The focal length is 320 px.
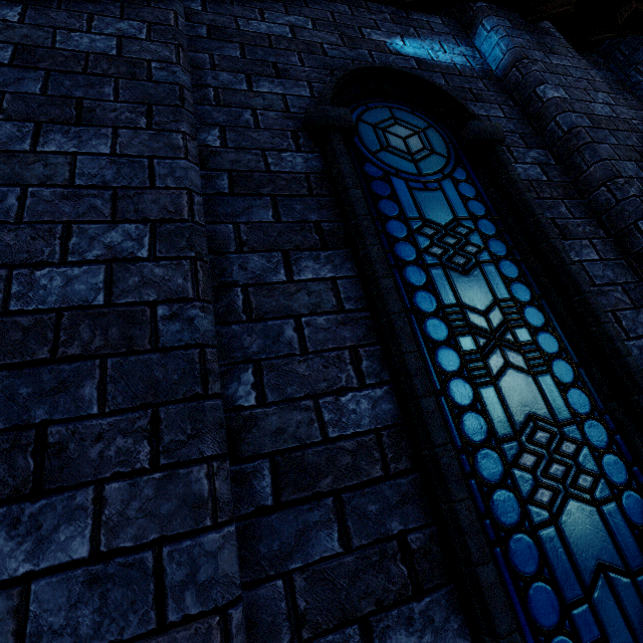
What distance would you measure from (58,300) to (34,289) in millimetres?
88

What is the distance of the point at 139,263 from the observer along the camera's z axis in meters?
1.21

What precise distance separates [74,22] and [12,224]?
1.39 metres

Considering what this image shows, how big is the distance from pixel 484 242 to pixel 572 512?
150 cm

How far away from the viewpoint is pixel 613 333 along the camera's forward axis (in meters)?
1.77

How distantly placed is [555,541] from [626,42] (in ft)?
18.3

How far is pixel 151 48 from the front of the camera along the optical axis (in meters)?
1.78

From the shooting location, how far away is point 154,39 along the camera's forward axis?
5.96ft

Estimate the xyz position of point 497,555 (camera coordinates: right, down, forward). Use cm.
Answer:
(70, 93, 128)

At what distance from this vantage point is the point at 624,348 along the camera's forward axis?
5.69 feet

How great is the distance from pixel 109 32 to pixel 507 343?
109 inches

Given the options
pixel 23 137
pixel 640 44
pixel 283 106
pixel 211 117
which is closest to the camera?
pixel 23 137

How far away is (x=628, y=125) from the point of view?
2.80m

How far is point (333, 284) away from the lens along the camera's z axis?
5.34 feet

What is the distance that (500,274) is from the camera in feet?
6.48

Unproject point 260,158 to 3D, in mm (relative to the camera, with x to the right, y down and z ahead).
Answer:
(-360, -967, 1904)

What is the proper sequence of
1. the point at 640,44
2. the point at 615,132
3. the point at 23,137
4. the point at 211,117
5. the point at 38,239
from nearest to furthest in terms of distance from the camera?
the point at 38,239 → the point at 23,137 → the point at 211,117 → the point at 615,132 → the point at 640,44

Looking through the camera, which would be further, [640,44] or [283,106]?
[640,44]

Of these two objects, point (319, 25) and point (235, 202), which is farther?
point (319, 25)

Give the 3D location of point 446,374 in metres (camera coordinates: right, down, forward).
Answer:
(0.62, 0.26, 1.58)

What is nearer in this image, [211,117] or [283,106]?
[211,117]

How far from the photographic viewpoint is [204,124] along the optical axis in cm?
192

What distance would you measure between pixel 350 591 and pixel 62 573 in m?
0.85
